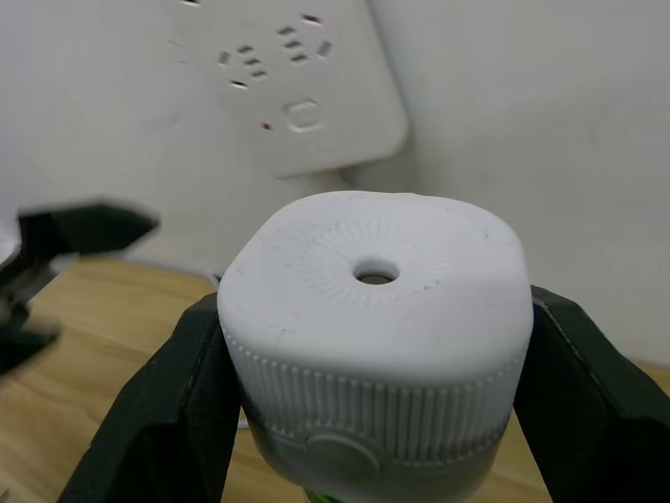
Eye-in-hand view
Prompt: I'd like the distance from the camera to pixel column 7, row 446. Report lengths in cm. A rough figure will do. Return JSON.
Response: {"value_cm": 40}

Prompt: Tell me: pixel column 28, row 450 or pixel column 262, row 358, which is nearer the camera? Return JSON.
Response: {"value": "pixel column 262, row 358"}

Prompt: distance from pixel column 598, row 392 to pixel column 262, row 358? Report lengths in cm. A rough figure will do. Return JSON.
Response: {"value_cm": 5}

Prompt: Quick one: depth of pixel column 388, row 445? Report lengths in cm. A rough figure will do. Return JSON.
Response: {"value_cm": 6}

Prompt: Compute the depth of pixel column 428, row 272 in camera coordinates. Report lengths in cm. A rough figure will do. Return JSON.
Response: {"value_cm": 7}

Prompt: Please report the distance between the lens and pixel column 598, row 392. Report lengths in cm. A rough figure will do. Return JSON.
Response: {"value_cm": 6}

